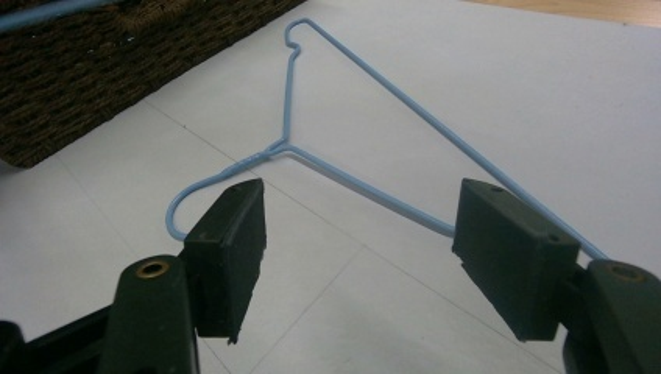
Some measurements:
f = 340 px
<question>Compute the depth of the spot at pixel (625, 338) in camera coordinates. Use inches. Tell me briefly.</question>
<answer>The spot at pixel (625, 338) lies at roughly 2 inches from the camera.</answer>
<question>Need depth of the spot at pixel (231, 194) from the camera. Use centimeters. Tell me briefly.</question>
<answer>Relative to the camera, the spot at pixel (231, 194) sits at a depth of 9 centimeters.</answer>
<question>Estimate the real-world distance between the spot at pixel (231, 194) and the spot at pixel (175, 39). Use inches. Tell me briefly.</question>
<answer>The distance from the spot at pixel (231, 194) to the spot at pixel (175, 39) is 12 inches.</answer>
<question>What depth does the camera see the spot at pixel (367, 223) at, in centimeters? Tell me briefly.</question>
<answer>In this image, the depth of the spot at pixel (367, 223) is roughly 20 centimeters.</answer>
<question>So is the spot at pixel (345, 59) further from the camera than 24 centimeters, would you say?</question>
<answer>yep</answer>
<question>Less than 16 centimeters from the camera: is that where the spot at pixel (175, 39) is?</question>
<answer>nope</answer>
